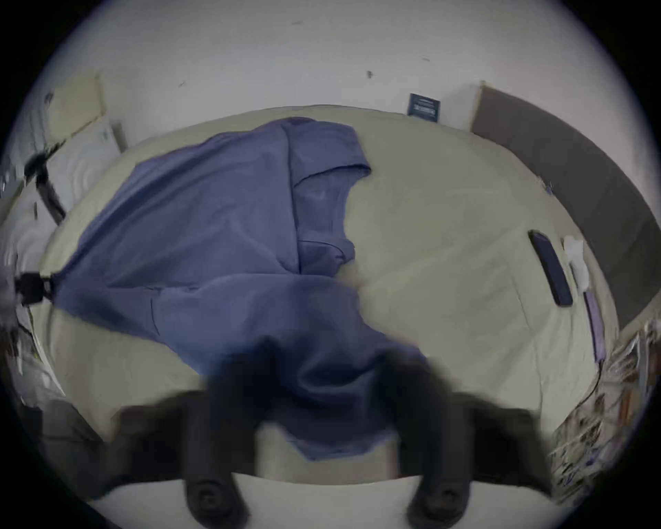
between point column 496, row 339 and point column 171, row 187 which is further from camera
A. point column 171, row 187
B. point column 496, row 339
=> A.
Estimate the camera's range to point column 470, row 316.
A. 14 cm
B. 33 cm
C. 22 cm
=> A.
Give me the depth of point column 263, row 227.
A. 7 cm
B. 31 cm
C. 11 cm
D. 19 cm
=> D.
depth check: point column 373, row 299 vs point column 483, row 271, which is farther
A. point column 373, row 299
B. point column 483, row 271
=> B.
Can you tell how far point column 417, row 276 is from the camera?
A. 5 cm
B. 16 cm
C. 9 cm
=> B.
